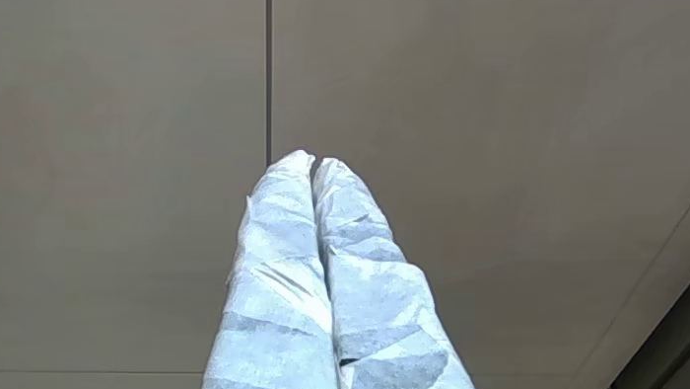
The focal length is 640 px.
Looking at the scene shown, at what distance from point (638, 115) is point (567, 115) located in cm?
6.4

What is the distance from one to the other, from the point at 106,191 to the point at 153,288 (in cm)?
17.2

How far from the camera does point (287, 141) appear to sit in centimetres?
60.2

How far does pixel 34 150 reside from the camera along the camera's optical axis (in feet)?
1.894

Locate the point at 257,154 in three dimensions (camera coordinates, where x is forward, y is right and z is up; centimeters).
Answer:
(61.1, -8.5, 3.8)

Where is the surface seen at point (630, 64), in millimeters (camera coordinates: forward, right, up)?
(581, 236, 109)

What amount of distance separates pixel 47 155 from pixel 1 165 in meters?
0.051

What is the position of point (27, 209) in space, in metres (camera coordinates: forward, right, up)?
(0.633, -0.332, -0.016)

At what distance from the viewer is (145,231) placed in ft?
2.218

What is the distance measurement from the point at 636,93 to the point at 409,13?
0.740 ft

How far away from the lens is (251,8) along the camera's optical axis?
50.0 centimetres

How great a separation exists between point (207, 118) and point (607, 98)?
35.5 cm

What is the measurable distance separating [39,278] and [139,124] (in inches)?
11.01

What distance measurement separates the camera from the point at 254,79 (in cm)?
54.9

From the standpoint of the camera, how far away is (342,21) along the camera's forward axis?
521 mm

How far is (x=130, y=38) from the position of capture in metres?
0.505

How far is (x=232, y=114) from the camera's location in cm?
57.3

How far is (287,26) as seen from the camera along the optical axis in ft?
1.693
